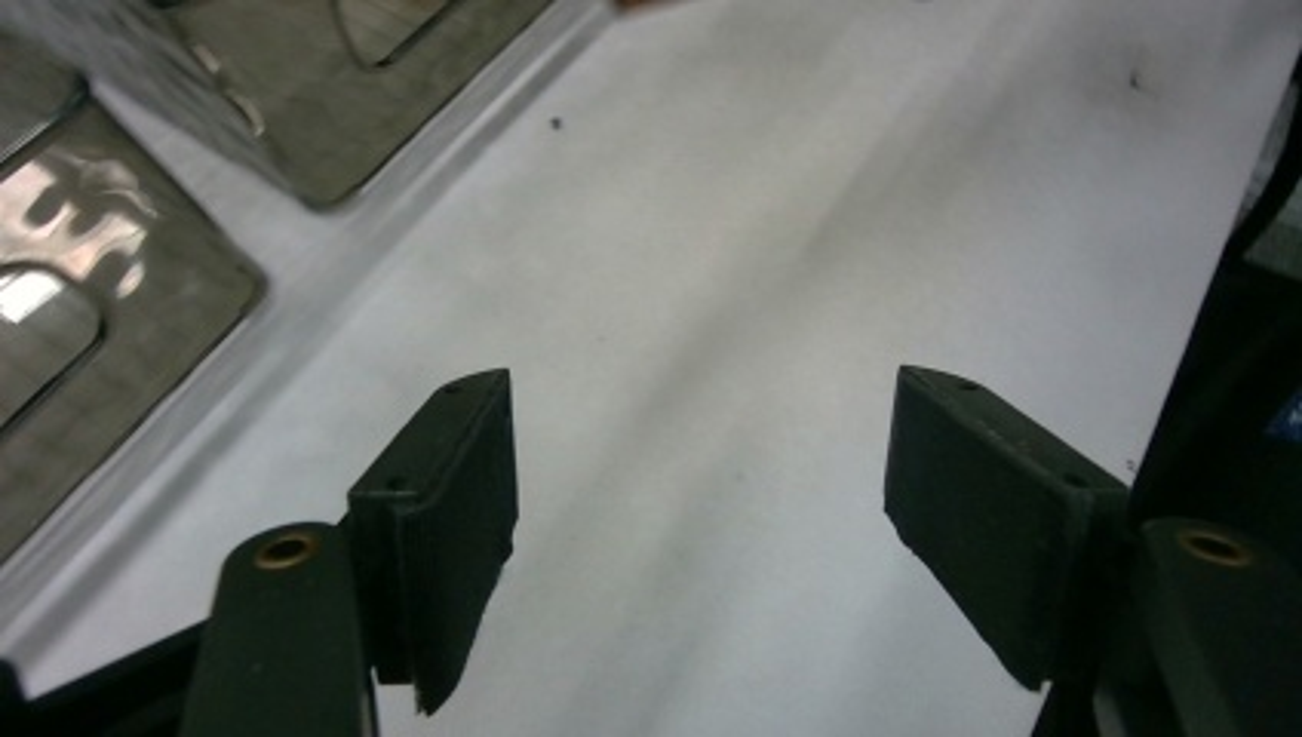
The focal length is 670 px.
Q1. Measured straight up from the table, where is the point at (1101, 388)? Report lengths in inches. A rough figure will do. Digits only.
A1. 0

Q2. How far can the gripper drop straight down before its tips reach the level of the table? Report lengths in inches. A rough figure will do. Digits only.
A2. 3

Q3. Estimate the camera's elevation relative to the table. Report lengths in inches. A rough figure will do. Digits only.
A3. 7

